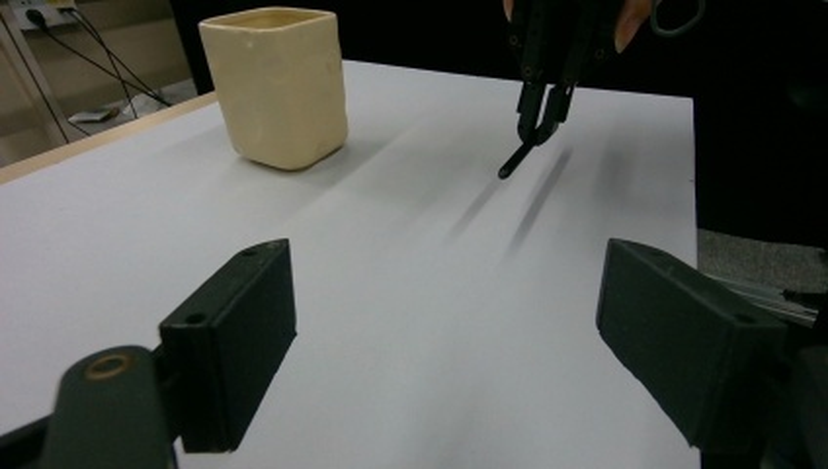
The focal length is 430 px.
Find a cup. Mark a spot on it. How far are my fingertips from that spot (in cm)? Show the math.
Where the fingertips would meet: pixel (450, 262), depth ≈ 11.4 cm
Cup: pixel (276, 85), depth ≈ 30.6 cm
Ahead = object depth - fingertip depth = 30.6 - 11.4 = 19.2 cm
Right of the fingertips ≈ -10.9 cm
Down from the fingertips ≈ -11.6 cm
Total distance = sqrt(ahead^2 + right^2 + down^2) = sqrt(19.2^2 + (-10.9)^2 + (-11.6)^2) = 24.9 cm
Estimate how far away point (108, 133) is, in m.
0.48
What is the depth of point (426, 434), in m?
0.17
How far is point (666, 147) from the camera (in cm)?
39.0
